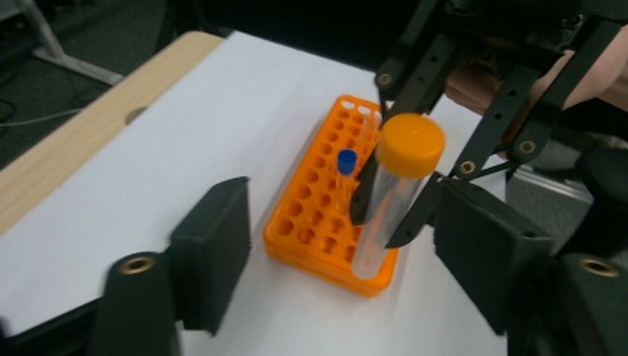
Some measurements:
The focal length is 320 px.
**Question:** Please identify which of the surface at (532, 321) and the surface at (54, 209) is nearest the camera.
a: the surface at (54, 209)
b: the surface at (532, 321)
**Answer:** b

**Question:** Where along the depth axis is the surface at (526, 272), counting from the camera?
a: 0.068 m
b: 0.042 m
**Answer:** a

**Question:** Between the surface at (499, 239) and the surface at (171, 120), how far is it?
a: 0.450 m
b: 0.263 m
c: 0.772 m
**Answer:** a

**Question:** Given the surface at (171, 120) and the surface at (499, 239), return the one closer to the camera.
a: the surface at (171, 120)
b: the surface at (499, 239)
**Answer:** b

**Question:** Based on this photo, what's the distance between the surface at (526, 272) and the surface at (510, 86)?
a: 0.126 m
b: 0.089 m
**Answer:** b

**Question:** Which sits further from the lens, the surface at (119, 159) or the surface at (510, 86)?
a: the surface at (119, 159)
b: the surface at (510, 86)
**Answer:** a

**Question:** Calculate the distance from the surface at (532, 321) to the surface at (119, 159).
a: 0.887 m
b: 0.436 m
**Answer:** b

